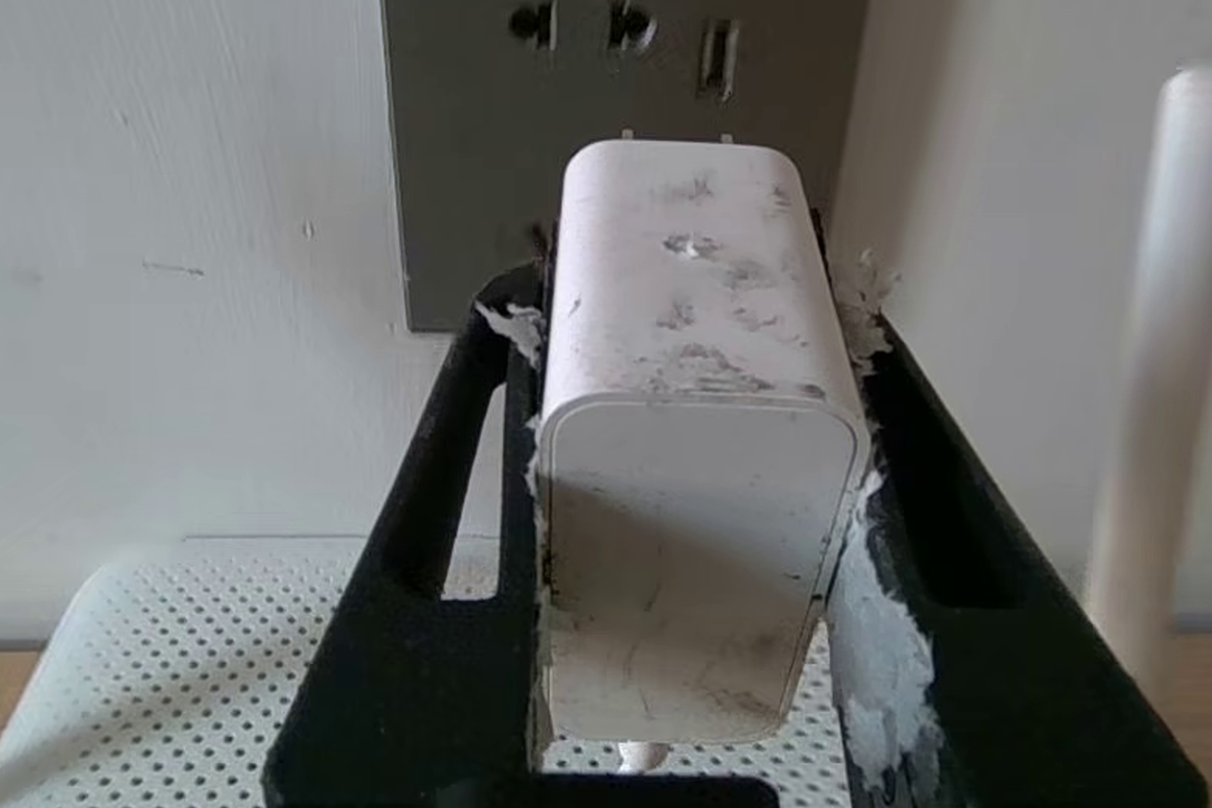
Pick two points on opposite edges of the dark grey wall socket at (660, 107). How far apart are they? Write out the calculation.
True size ≈ 8.4 cm
Opposite edges: (392, 107), (849, 107)
Size in the image = 849 − 392 = 457 px
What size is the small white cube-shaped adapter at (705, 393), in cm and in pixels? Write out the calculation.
True size ≈ 6.7 cm
Opposite edges: (690, 741), (717, 144)
Size in the image = √((717 − 690)² + (741 − 144)²) = 598 px
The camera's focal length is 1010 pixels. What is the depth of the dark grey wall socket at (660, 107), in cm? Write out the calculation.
Distance = focal length × true size / size in the image = 1010 × 8.4 / 457 = 18.6 cm
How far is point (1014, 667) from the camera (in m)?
0.073
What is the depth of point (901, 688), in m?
0.077
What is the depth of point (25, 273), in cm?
20.6
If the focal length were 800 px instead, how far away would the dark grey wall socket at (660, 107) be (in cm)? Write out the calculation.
Distance = focal length × true size / size in the image = 800 × 8.4 / 457 = 14.7 cm
